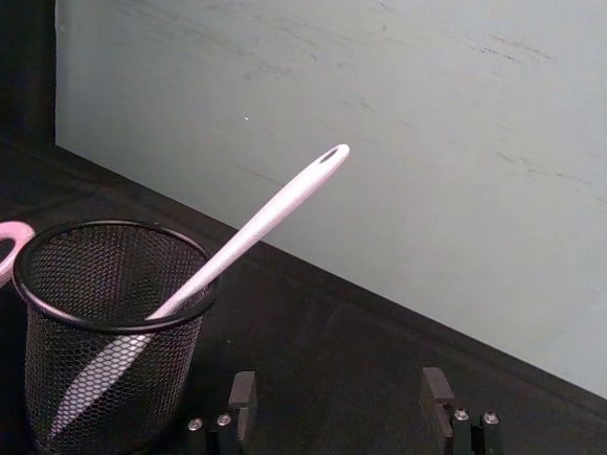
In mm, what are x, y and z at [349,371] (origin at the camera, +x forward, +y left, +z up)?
(321, -36, -113)

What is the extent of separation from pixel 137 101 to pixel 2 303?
23.17 inches

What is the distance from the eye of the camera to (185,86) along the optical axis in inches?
29.59

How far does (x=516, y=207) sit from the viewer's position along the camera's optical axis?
0.65m

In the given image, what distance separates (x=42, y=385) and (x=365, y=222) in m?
0.59

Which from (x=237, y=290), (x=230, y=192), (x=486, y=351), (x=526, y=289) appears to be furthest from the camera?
(x=230, y=192)

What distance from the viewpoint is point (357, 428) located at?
0.917ft

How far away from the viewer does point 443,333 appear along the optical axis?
0.40 meters

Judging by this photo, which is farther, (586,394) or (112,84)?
(112,84)

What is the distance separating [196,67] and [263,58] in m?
0.13

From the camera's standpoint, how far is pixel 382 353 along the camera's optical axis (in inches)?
13.78

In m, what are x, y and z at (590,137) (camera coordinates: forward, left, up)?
(0.581, -0.413, 0.129)

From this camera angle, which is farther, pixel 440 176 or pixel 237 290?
pixel 440 176

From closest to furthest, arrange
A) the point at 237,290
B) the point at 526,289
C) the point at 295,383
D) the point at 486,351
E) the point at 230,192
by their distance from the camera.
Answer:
1. the point at 295,383
2. the point at 237,290
3. the point at 486,351
4. the point at 526,289
5. the point at 230,192

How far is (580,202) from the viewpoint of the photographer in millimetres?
615

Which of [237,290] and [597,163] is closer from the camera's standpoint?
[237,290]

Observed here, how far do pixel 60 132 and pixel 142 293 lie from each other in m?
0.79

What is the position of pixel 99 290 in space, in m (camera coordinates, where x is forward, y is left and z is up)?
(0.239, 0.118, -0.036)

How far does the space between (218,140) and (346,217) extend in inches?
10.90

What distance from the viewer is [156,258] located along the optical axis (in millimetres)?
240

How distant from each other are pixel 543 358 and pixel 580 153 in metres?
0.36

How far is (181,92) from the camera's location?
75.9 cm

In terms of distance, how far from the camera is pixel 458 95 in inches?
24.29
